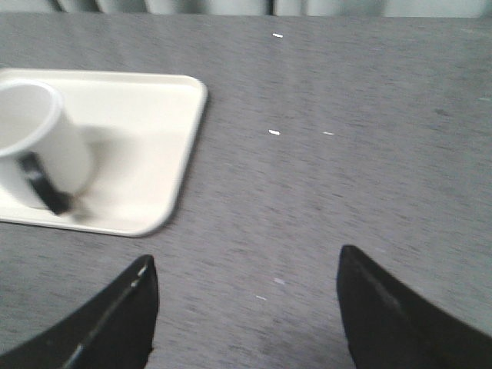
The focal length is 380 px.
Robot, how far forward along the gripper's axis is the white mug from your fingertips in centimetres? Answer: The white mug: 21.9 cm.
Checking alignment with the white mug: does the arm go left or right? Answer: I'm going with left.
